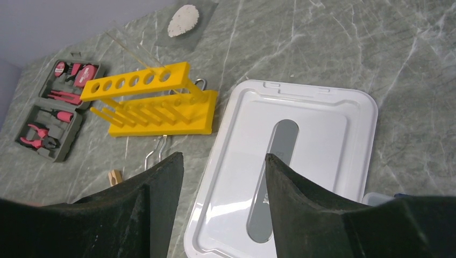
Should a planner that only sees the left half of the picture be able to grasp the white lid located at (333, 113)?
No.

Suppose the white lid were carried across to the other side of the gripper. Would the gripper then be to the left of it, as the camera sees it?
No.

